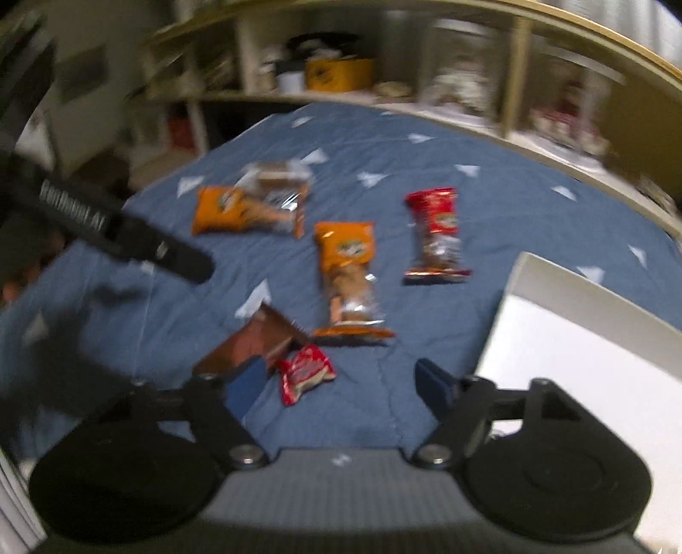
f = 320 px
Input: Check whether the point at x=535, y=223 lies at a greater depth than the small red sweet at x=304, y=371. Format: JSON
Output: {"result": true}
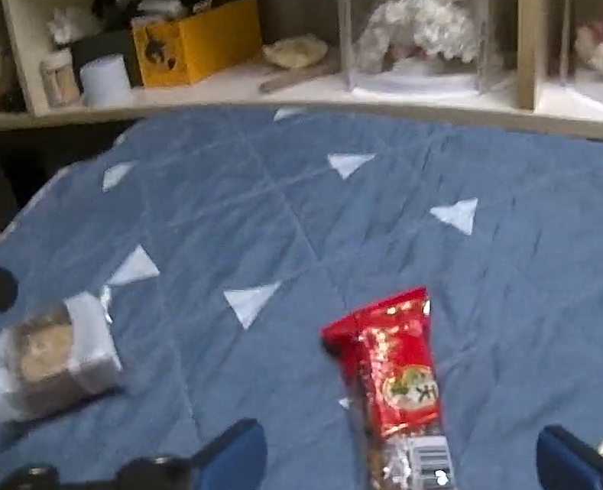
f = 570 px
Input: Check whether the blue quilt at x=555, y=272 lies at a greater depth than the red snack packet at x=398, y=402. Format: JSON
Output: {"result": true}
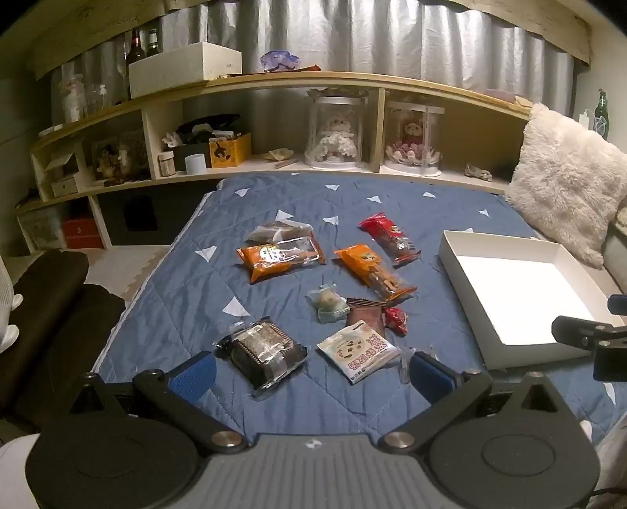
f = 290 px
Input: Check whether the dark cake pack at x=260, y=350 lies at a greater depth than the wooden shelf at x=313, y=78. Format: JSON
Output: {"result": false}
